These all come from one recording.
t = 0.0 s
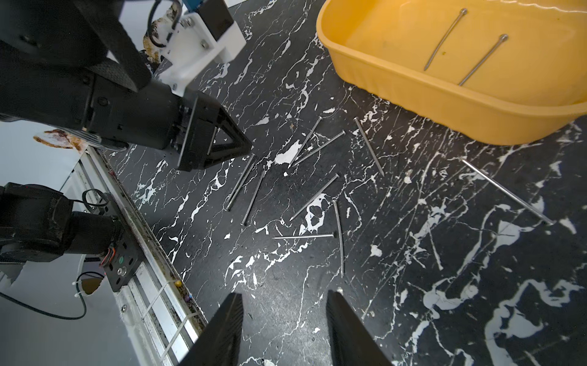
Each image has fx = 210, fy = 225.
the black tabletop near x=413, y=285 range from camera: 181 millimeters
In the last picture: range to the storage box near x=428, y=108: 192 millimeters
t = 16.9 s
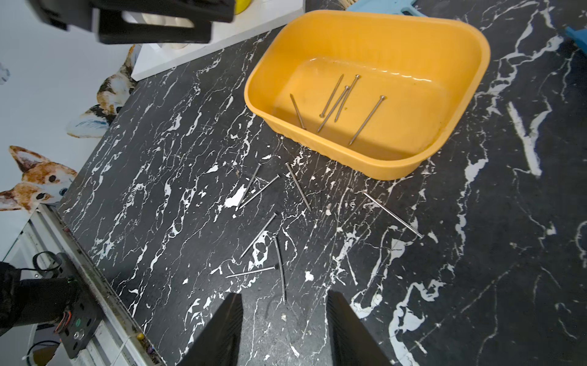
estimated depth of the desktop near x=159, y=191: 383 millimeters
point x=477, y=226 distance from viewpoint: 199 millimeters
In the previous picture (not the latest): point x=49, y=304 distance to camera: 408 millimeters
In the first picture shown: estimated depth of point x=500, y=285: 159 millimeters
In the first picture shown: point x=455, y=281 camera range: 170 millimeters
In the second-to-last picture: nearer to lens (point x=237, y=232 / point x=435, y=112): point x=435, y=112
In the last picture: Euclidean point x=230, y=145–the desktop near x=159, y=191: 159 millimeters
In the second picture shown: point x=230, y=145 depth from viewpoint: 356 millimeters
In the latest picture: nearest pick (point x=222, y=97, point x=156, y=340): point x=156, y=340
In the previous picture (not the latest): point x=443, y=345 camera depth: 162 millimeters
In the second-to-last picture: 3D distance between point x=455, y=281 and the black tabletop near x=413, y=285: 31 millimeters
